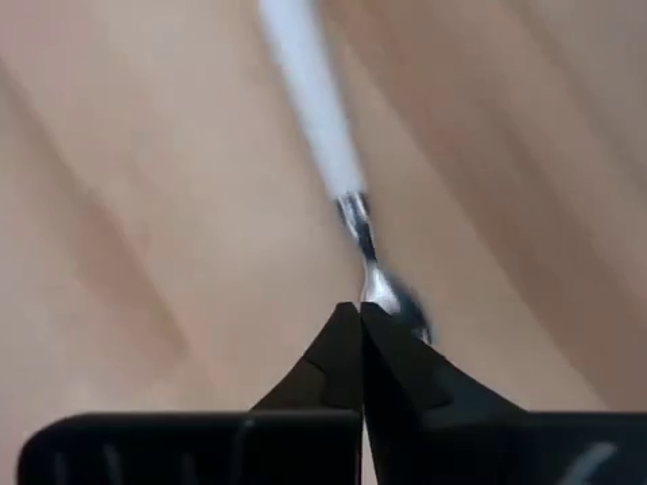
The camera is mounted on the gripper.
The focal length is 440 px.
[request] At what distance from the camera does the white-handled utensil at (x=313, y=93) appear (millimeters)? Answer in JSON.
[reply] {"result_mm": 147}
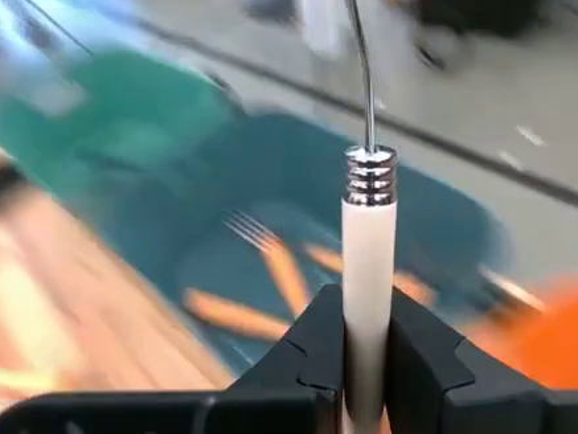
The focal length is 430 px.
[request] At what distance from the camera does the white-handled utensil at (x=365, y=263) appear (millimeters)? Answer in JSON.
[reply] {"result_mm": 78}
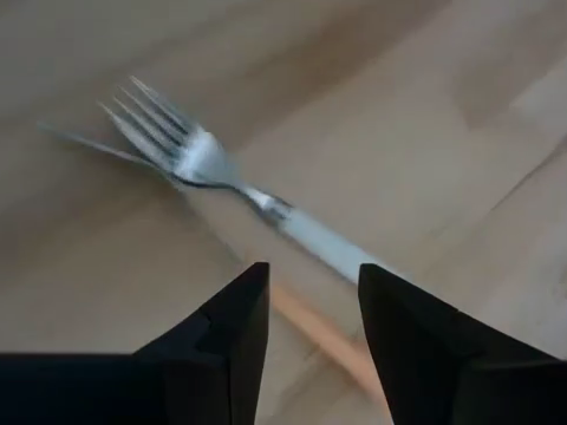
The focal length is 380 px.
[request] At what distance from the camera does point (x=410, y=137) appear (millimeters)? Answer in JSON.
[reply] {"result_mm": 206}
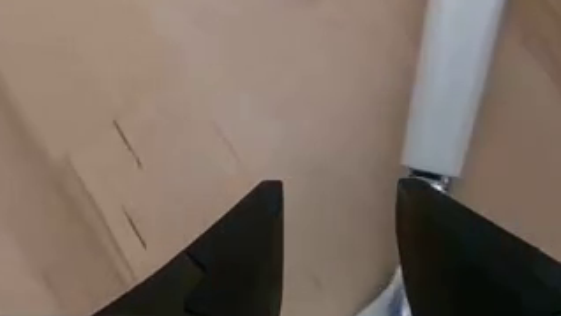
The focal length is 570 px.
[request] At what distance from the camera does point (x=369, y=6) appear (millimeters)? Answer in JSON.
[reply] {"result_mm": 131}
